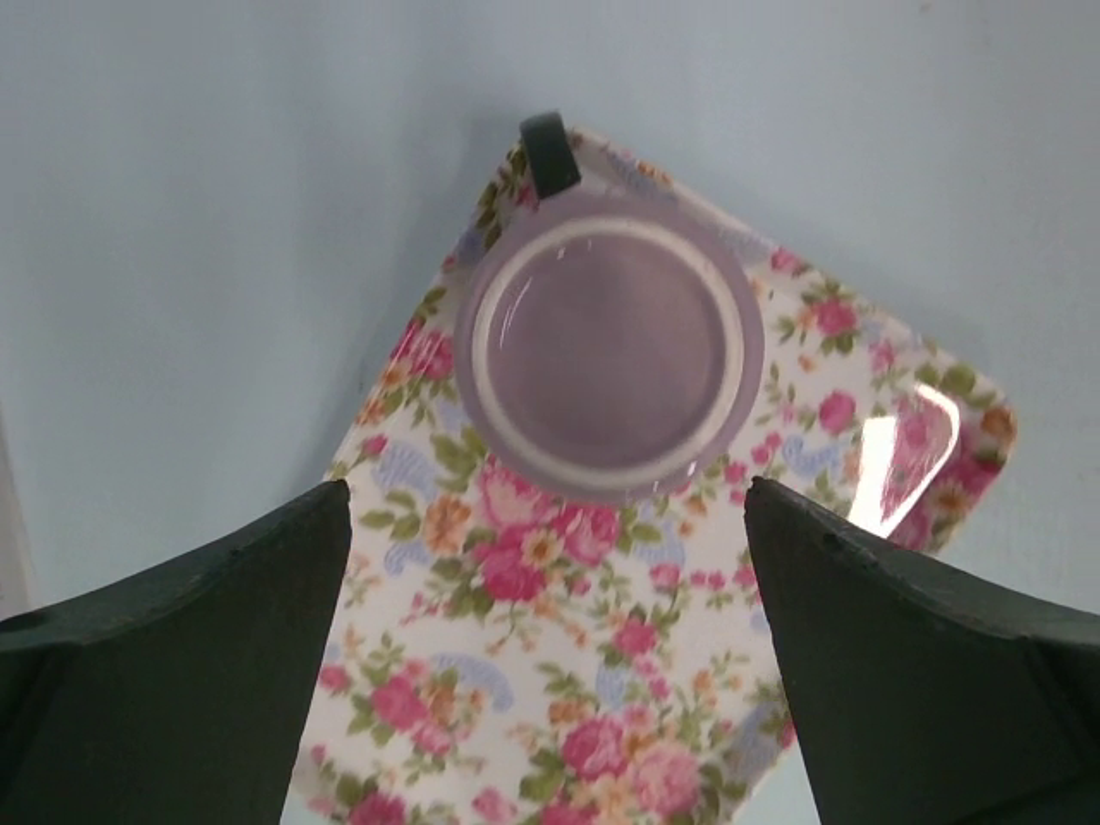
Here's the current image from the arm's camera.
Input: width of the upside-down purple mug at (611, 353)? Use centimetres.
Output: ~7.9 cm
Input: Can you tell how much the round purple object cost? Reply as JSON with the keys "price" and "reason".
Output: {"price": null, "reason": "The photo can't show what the object cost."}
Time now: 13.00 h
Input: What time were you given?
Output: The time I was given is 13.00 h.
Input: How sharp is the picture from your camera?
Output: Somewhat soft and blurry.
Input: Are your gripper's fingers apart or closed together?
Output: My gripper's fingers are apart.
